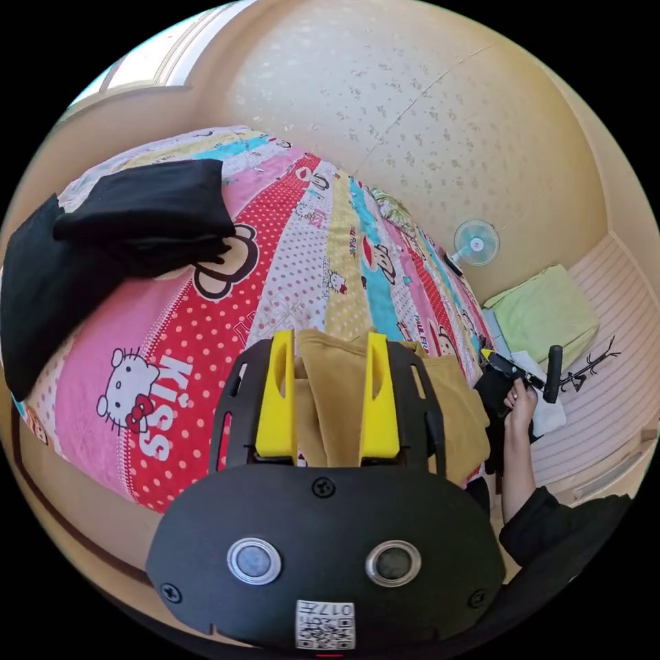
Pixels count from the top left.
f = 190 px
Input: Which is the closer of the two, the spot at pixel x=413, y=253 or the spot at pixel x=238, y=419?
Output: The spot at pixel x=238, y=419.
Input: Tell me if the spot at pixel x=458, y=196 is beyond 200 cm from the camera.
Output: No.
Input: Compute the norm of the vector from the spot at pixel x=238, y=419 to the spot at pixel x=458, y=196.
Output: 187.5 cm.
